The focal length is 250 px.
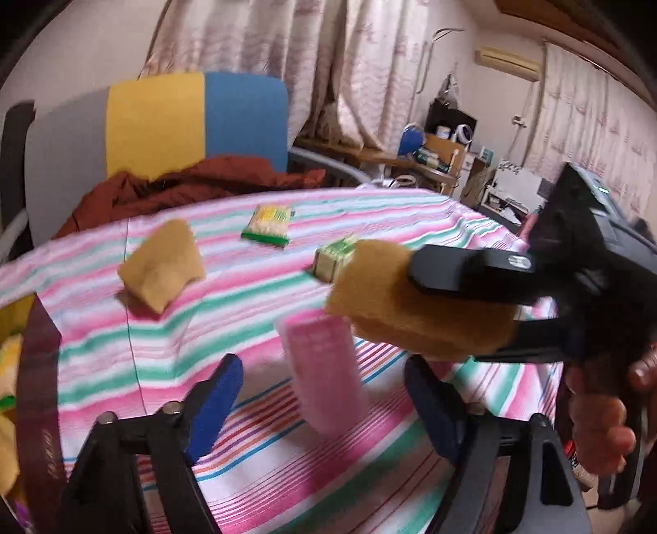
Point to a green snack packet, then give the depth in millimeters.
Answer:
[268,224], 312 millimeters

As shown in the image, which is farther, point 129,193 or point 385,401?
point 129,193

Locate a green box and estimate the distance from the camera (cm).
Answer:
(334, 261), 25.5 cm

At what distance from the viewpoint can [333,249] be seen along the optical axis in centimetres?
26.5

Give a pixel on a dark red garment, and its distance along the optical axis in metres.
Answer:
[184,185], 0.454 metres

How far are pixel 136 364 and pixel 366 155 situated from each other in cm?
116.3

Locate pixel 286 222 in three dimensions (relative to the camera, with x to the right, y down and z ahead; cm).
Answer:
(-5.0, -8.8, 33.2)

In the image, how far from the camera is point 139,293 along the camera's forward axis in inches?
6.65

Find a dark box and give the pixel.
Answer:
(39, 390)

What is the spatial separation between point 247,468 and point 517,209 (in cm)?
299.7

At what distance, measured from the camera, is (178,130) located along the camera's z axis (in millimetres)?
652

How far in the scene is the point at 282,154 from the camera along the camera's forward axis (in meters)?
0.98

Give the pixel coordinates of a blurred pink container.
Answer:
(325, 369)

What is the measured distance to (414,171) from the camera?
1641mm

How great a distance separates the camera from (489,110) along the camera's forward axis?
1.89 meters

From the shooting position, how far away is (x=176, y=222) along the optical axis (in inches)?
8.00

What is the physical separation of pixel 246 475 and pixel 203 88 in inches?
42.13

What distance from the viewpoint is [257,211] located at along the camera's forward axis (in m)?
0.34

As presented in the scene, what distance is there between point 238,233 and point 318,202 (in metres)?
0.20

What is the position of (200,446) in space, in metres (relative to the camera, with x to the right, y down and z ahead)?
(-0.042, 0.054, 0.066)

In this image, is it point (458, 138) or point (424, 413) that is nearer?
point (424, 413)

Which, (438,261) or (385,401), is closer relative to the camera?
(438,261)
